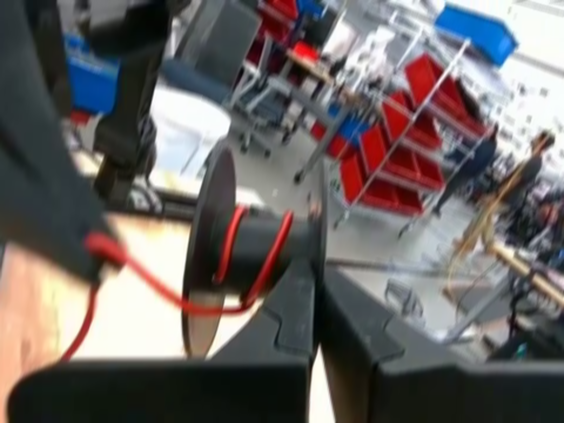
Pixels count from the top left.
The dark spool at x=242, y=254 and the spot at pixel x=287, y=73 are 4.22 m apart.
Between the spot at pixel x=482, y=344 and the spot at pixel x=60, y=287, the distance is 3.16 m.
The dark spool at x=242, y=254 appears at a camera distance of 0.12 m.
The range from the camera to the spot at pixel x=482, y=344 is 2.88 m.
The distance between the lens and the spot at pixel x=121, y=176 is 0.62 m.
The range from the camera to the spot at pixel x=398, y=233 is 4.13 m.
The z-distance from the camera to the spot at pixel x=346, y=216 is 3.35 m.
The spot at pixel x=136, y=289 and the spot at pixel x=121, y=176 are 0.21 m apart.
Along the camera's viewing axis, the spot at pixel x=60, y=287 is 0.45 m out.
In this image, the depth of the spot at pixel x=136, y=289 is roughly 0.51 m.
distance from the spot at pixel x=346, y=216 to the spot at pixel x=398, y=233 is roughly 1.07 m
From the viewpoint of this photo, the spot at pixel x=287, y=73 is 4.07 m away.
